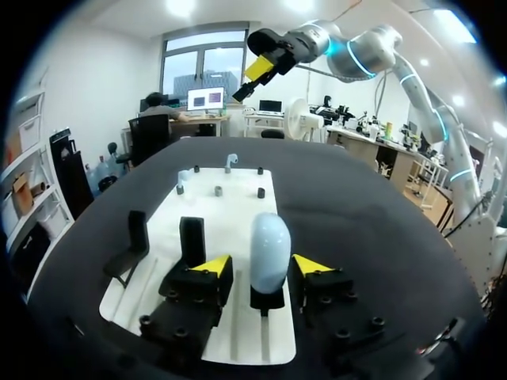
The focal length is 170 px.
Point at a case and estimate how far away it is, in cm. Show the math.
Pixel: (269, 237)
Edge pixels: (249, 253), (290, 253)
Apparent span = 290 - 249 = 41 px
True span: about 2.2 cm
Distance = focal length * true span / apparent span = 170 * 2.2 / 41 = 9.1 cm
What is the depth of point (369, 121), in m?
1.839
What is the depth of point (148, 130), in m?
1.257
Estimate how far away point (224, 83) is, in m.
2.331
